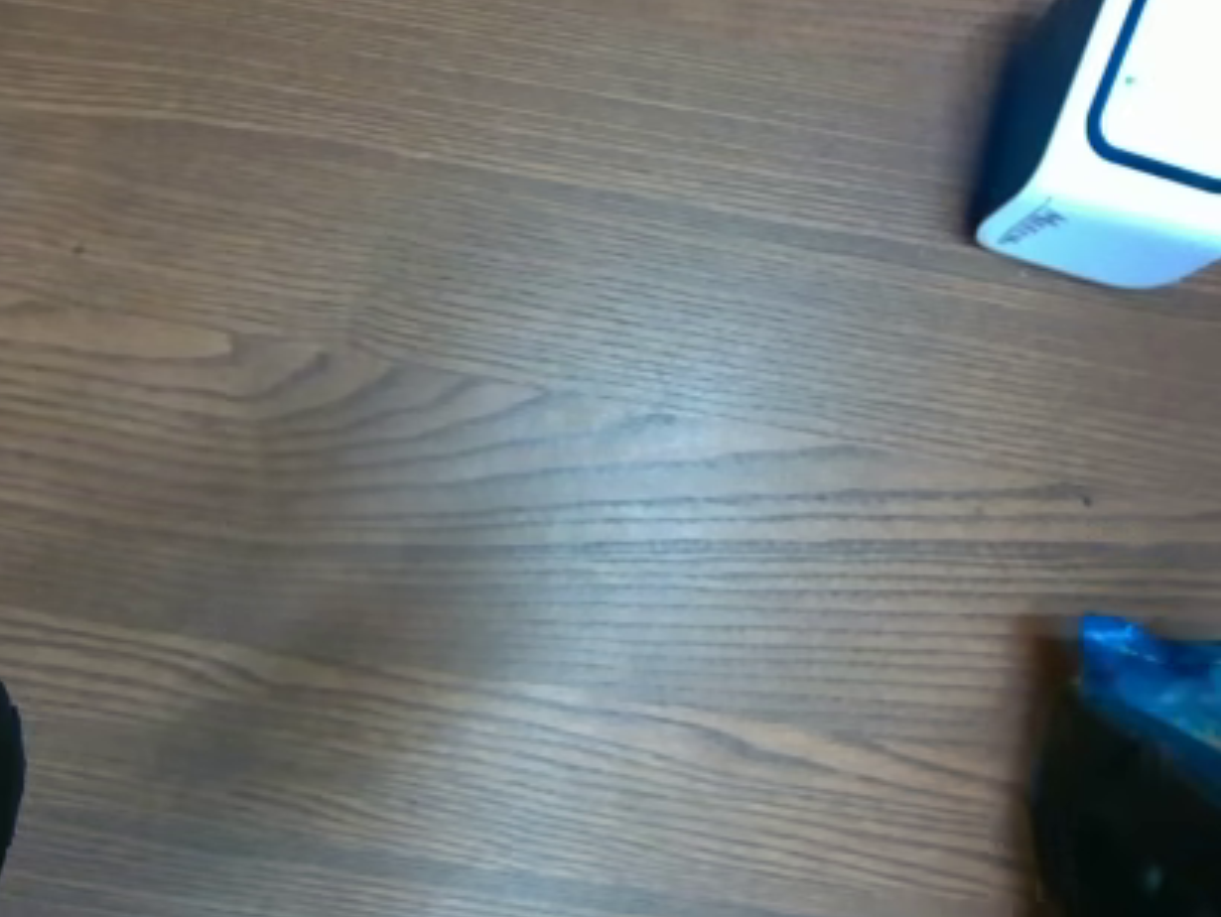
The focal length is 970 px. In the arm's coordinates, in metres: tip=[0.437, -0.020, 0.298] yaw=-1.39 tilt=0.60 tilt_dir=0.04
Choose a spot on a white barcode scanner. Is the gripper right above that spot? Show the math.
White barcode scanner: at (1171, 61)
Spot straight below the gripper: (440, 578)
Offset right in the picture ≈ 0.271 m
Offset up in the picture ≈ 0.197 m
Picture right, in the arm's axes = (cos(yaw), sin(yaw)) = (cos(-1.39), sin(-1.39)) = (0.180, -0.984)
Picture up, in the arm's axes = (-sin(yaw), cos(yaw)) = (0.984, 0.180)
Move = offset right · picture right + offset up · picture up = 0.271 · (0.180, -0.984) + 0.197 · (0.984, 0.180) = (0.243, -0.231) m
Target = tip + move = (0.437, -0.020) + (0.243, -0.231) = (0.680, -0.251) m
Length of the move = √(0.243² + (-0.231)²) = 0.335 m
Lined up (within 0.02 m)? 0.335 ≥ 0.02, so no
